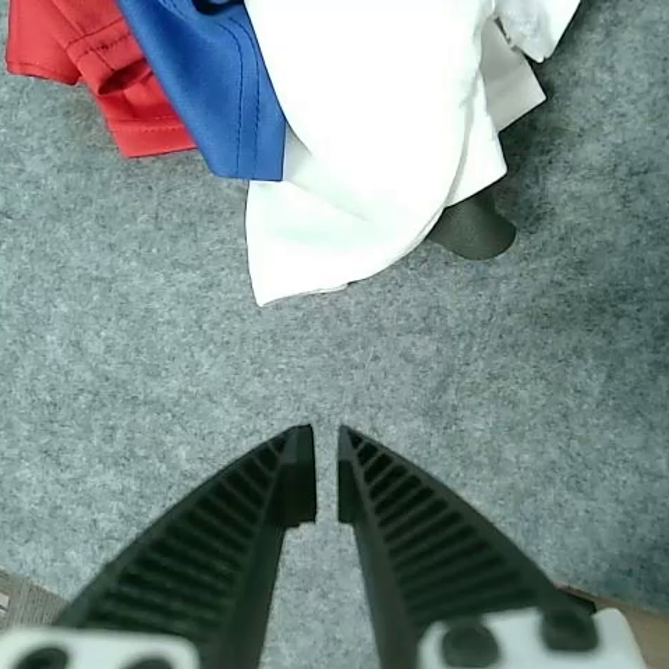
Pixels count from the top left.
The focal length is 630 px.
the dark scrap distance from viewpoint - 18.9 centimeters
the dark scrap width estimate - 2.1 centimeters
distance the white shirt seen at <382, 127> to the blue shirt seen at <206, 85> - 6.9 centimeters
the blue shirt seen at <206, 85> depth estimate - 21.0 centimeters
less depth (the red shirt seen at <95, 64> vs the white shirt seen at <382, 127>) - The white shirt
